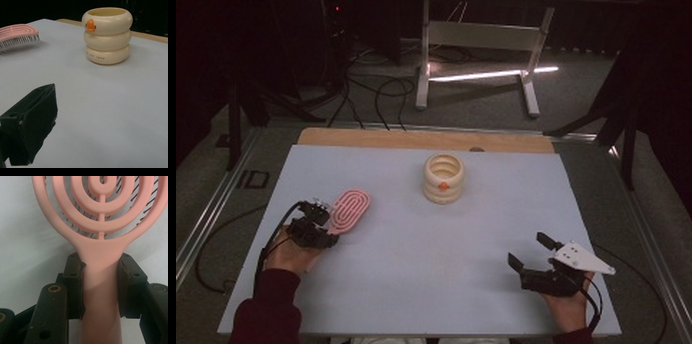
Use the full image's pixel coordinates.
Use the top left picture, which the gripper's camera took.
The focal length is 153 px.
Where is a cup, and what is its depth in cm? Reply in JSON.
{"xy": [108, 34], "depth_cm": 28.5}
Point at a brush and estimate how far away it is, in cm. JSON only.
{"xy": [12, 34], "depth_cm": 37.7}
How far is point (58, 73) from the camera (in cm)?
31.0
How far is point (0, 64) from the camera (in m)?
0.351
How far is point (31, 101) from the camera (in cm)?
7.0
